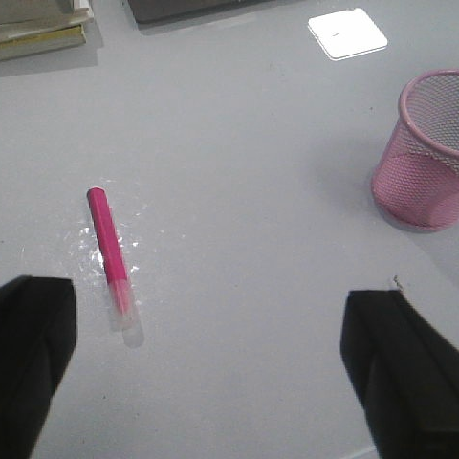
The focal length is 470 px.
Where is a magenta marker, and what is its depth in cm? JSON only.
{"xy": [119, 286], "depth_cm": 36.1}
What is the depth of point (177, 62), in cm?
51.0
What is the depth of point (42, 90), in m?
0.489
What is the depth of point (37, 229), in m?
0.398
